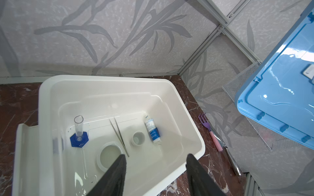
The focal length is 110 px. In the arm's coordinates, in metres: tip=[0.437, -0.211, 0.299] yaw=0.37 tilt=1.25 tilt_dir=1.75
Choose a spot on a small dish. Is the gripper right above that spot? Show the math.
Small dish: at (138, 138)
Going straight down, the gripper lands at: (98, 189)
Offset right in the picture ≈ 0.091 m
Offset up in the picture ≈ 0.141 m
Picture right, in the arm's axes = (cos(yaw), sin(yaw)) = (cos(0.37), sin(0.37)) = (0.932, 0.362)
Picture up, in the arm's axes = (-sin(yaw), cos(yaw)) = (-0.362, 0.932)
Move = offset right * picture right + offset up * picture up = 0.091 * (0.932, 0.362) + 0.141 * (-0.362, 0.932) = (0.034, 0.164) m
Target = tip + move = (0.437, -0.211) + (0.034, 0.164) = (0.471, -0.047) m
Distance to move = sqrt(0.034^2 + 0.164^2) = 0.167 m
Lined up (within 0.02 m)? 0.167 >= 0.02, so no
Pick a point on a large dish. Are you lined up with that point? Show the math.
Large dish: at (110, 156)
Going straight down, the gripper lands at: (98, 189)
Offset right in the picture ≈ 0.009 m
Offset up in the picture ≈ 0.072 m
Picture right, in the arm's axes = (cos(yaw), sin(yaw)) = (cos(0.37), sin(0.37)) = (0.932, 0.362)
Picture up, in the arm's axes = (-sin(yaw), cos(yaw)) = (-0.362, 0.932)
Move = offset right * picture right + offset up * picture up = 0.009 * (0.932, 0.362) + 0.072 * (-0.362, 0.932) = (-0.018, 0.070) m
Target = tip + move = (0.437, -0.211) + (-0.018, 0.070) = (0.419, -0.141) m
Distance to move = sqrt((-0.018)^2 + 0.070^2) = 0.072 m
Lined up (within 0.02 m)? 0.072 >= 0.02, so no
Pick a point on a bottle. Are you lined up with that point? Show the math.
Bottle: at (152, 130)
Going straight down, the gripper lands at: (98, 189)
Offset right in the picture ≈ 0.136 m
Offset up in the picture ≈ 0.168 m
Picture right, in the arm's axes = (cos(yaw), sin(yaw)) = (cos(0.37), sin(0.37)) = (0.932, 0.362)
Picture up, in the arm's axes = (-sin(yaw), cos(yaw)) = (-0.362, 0.932)
Move = offset right * picture right + offset up * picture up = 0.136 * (0.932, 0.362) + 0.168 * (-0.362, 0.932) = (0.066, 0.206) m
Target = tip + move = (0.437, -0.211) + (0.066, 0.206) = (0.503, -0.005) m
Distance to move = sqrt(0.066^2 + 0.206^2) = 0.216 m
Lined up (within 0.02 m)? 0.216 >= 0.02, so no
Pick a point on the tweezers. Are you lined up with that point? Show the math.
Tweezers: at (119, 135)
Going straight down, the gripper lands at: (98, 189)
Offset right in the picture ≈ 0.021 m
Offset up in the picture ≈ 0.134 m
Picture right, in the arm's axes = (cos(yaw), sin(yaw)) = (cos(0.37), sin(0.37)) = (0.932, 0.362)
Picture up, in the arm's axes = (-sin(yaw), cos(yaw)) = (-0.362, 0.932)
Move = offset right * picture right + offset up * picture up = 0.021 * (0.932, 0.362) + 0.134 * (-0.362, 0.932) = (-0.029, 0.132) m
Target = tip + move = (0.437, -0.211) + (-0.029, 0.132) = (0.408, -0.079) m
Distance to move = sqrt((-0.029)^2 + 0.132^2) = 0.135 m
Lined up (within 0.02 m)? 0.135 >= 0.02, so no
